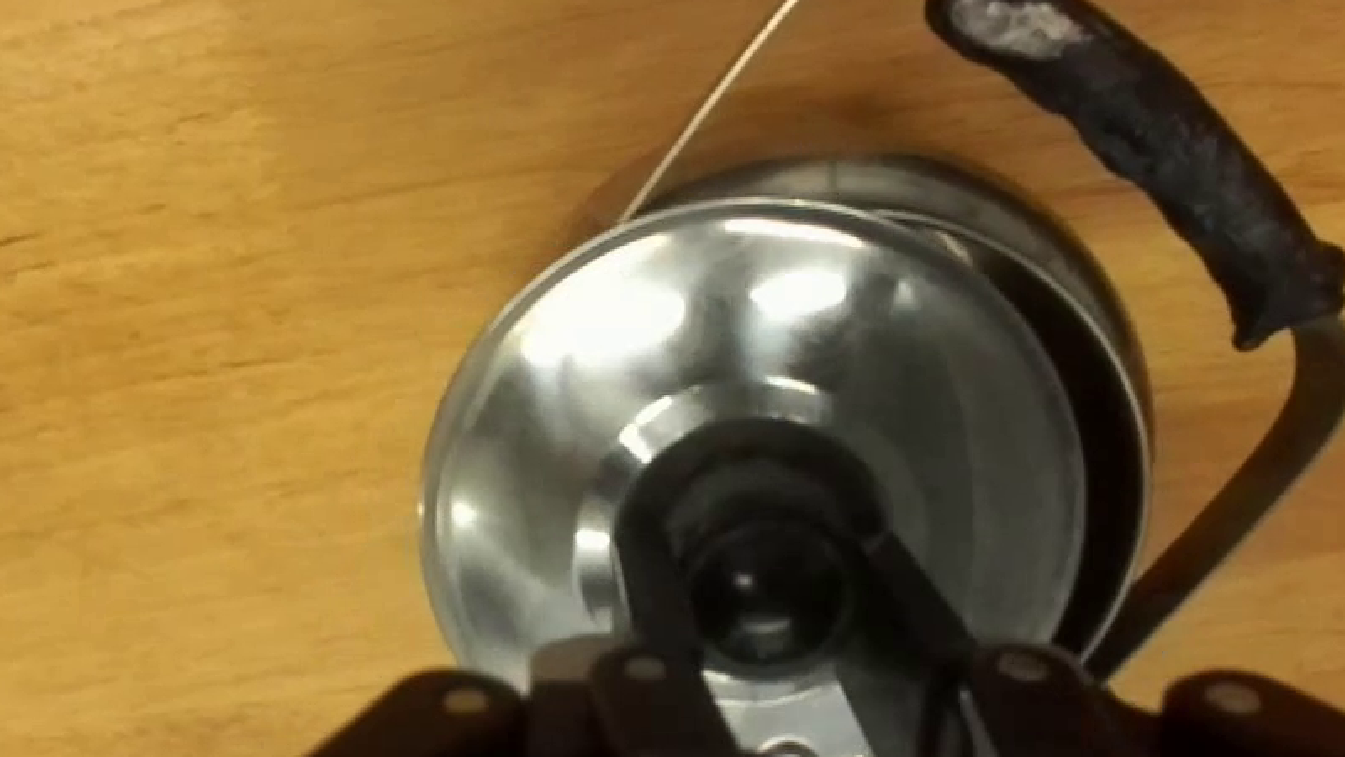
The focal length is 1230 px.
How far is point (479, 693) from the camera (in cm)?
12.1
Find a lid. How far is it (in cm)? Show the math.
Pixel: (779, 310)
Edge pixels: (428, 456), (1067, 404)
Size in pixels = √((1067 − 428)² + (456 − 404)²) = 641 px
Real size ≈ 9.1 cm
Depth = focal length × real size / size in pixels = 1230 × 9.1 / 641 = 17.5 cm
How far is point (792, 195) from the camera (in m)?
0.169
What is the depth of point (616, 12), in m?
0.232
